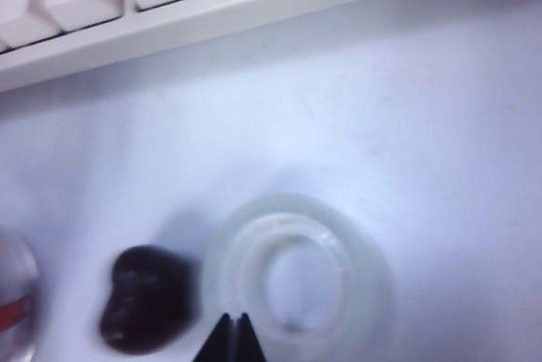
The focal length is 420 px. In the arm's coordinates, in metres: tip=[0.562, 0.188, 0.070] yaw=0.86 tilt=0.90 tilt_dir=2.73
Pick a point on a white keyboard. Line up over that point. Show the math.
White keyboard: pixel (80, 2)
Spot straight below the gripper: (279, 310)
Gap right in the image ≈ -0.049 m
Gap up in the image ≈ 0.086 m
Image right, in the arm's axes = (cos(yaw), sin(yaw)) = (cos(0.86), sin(0.86)) = (0.652, 0.758)
Image up, in the arm's axes = (-sin(yaw), cos(yaw)) = (-0.758, 0.652)
Move = gap right · image right + gap up · image up = -0.049 · (0.652, 0.758) + 0.086 · (-0.758, 0.652) = (-0.097, 0.019) m
Goal = tip + move = (0.562, 0.188) + (-0.097, 0.019) = (0.465, 0.207) m
Length of the move = √((-0.097)² + 0.019²) = 0.099 m
Already lined up (within 0.02 m)? 0.099 ≥ 0.02, so no
